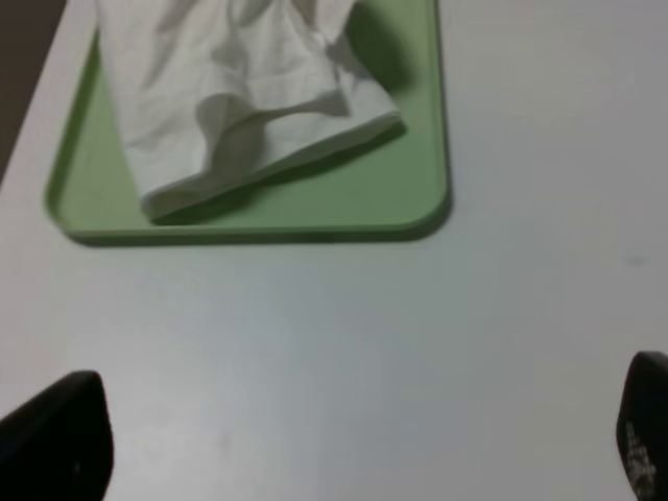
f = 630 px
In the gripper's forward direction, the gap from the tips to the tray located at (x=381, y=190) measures 270 millimetres.
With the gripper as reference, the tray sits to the right.
